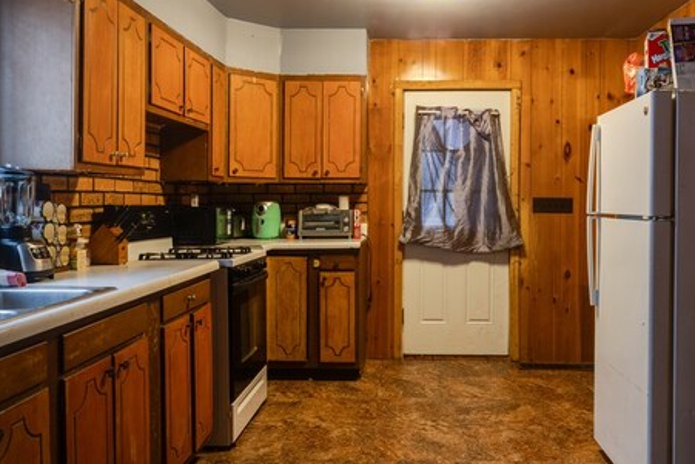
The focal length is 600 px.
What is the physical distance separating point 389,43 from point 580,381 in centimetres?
278

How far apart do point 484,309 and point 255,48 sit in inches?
99.3

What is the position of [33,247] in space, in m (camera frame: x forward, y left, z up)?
(2.21, 1.11, -0.05)

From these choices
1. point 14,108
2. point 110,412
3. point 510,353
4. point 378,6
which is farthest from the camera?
point 510,353

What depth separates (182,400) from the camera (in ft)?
8.05

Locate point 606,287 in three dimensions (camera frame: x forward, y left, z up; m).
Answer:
(2.61, -1.17, -0.25)

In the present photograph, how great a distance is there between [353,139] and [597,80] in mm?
1855

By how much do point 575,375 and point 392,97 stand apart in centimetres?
240

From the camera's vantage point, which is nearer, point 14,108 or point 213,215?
point 14,108

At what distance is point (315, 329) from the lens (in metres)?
3.94

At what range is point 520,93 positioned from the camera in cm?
432

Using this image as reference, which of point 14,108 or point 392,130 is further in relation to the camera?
point 392,130

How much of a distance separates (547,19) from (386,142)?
142 centimetres

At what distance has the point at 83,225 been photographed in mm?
2837

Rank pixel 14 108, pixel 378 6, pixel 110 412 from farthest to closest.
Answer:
pixel 378 6
pixel 14 108
pixel 110 412

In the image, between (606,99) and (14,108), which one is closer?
(14,108)

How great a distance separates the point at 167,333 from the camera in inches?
91.0

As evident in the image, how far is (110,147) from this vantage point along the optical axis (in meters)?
2.48

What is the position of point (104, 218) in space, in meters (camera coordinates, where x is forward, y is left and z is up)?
(3.01, 1.19, 0.07)

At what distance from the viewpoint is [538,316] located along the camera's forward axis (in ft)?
14.2

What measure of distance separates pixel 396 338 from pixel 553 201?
5.11 ft

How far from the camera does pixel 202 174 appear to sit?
3699mm

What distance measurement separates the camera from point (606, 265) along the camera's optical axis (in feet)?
8.54
